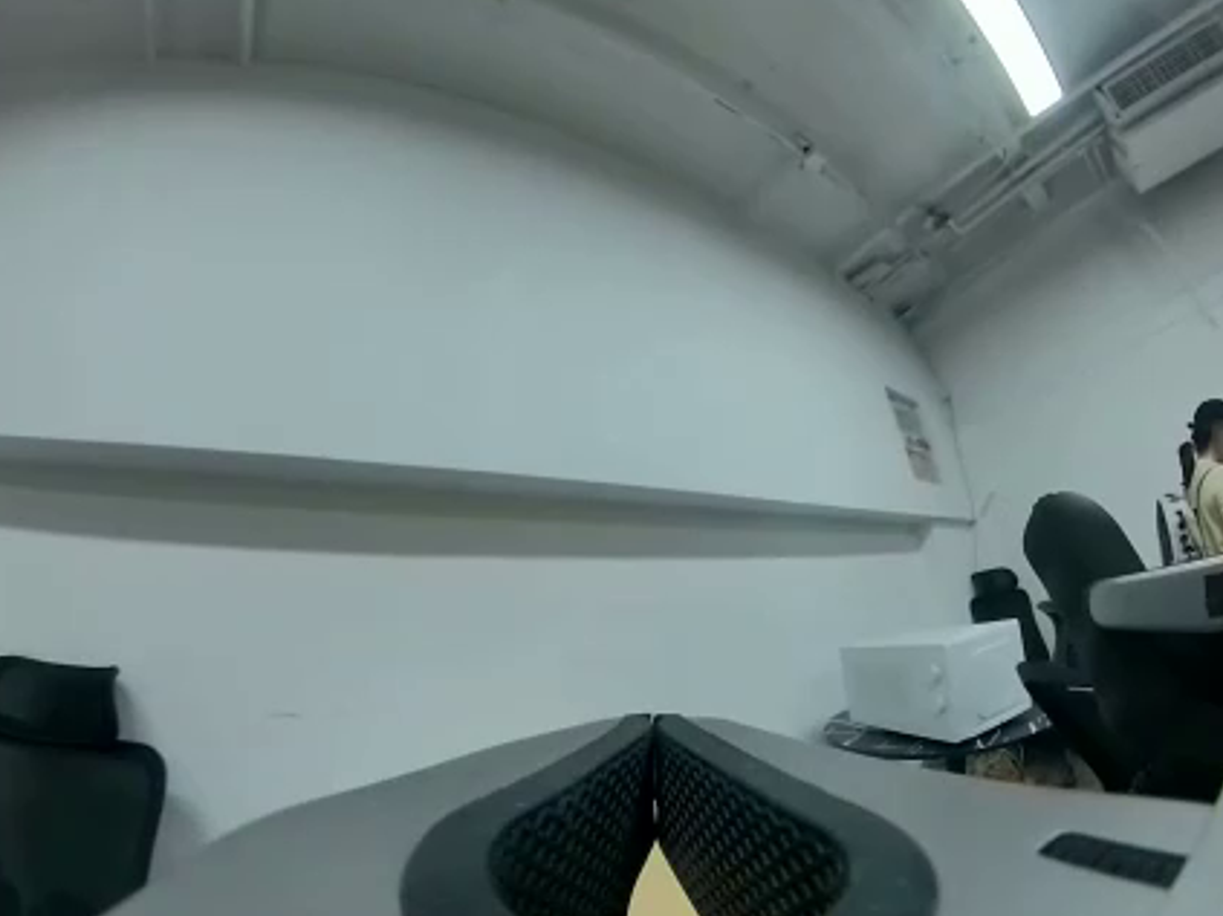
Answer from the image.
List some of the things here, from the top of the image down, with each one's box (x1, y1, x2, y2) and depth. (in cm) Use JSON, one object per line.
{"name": "black office chair", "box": [969, 569, 1050, 662], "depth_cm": 213.9}
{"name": "white box", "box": [841, 621, 1032, 743], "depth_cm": 86.7}

